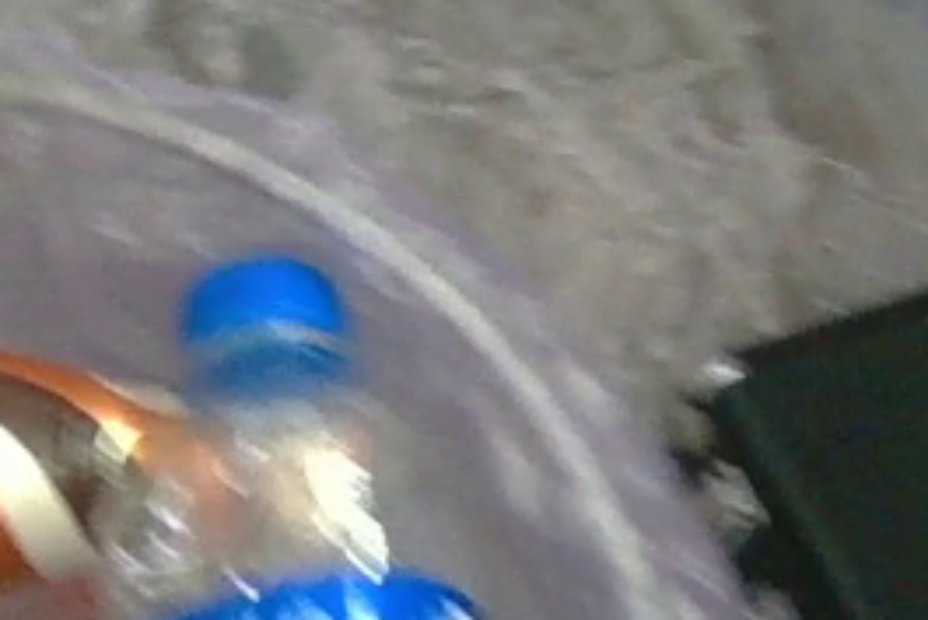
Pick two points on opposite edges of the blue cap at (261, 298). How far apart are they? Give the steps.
Actual span ≈ 2.7 cm
Endpoints: (182, 303), (336, 295)
Span in pixels = √((336 − 182)² + (303 − 295)²) = 154 px
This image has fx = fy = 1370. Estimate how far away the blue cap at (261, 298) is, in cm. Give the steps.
Depth = focal length × actual span ÷ span in pixels = 1370 × 2.7 ÷ 154 = 24.0 cm
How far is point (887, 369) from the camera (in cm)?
53.6
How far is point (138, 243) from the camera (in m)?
0.257
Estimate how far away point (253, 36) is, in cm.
63.6
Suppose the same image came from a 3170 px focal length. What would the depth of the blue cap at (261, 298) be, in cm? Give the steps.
Depth = focal length × actual span ÷ span in pixels = 3170 × 2.7 ÷ 154 = 55.6 cm
